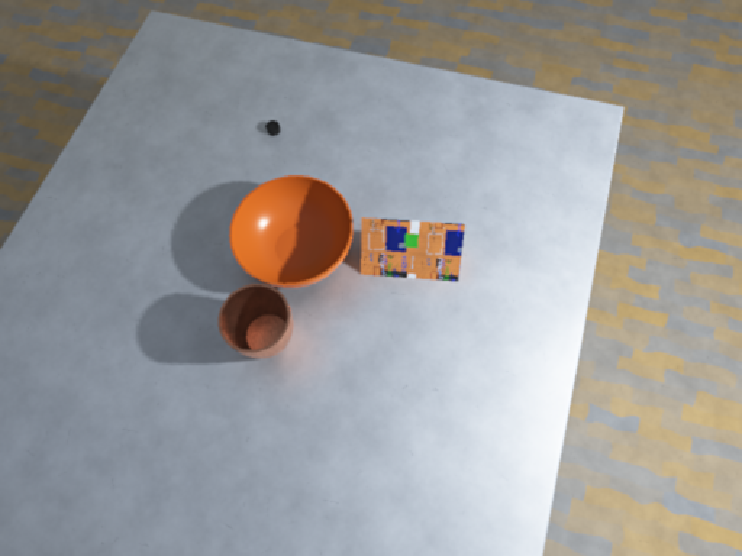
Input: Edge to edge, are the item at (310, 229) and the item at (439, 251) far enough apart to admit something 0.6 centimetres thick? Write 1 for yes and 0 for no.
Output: 1
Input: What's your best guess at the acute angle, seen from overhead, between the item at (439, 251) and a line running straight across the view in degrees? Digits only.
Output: 6
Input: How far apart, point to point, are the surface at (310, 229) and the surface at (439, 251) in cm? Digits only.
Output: 19.1
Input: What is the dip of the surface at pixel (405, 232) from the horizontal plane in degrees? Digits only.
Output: 55
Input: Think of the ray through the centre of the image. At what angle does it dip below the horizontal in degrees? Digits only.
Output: 67
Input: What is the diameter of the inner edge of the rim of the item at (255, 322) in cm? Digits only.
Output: 8.2
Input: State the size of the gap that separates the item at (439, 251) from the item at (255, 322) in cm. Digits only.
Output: 11.6
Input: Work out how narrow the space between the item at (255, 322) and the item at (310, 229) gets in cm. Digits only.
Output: 0.8
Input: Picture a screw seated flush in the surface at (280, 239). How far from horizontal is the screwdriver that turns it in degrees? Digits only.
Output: 87
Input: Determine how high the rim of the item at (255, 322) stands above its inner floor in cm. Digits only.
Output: 7.2
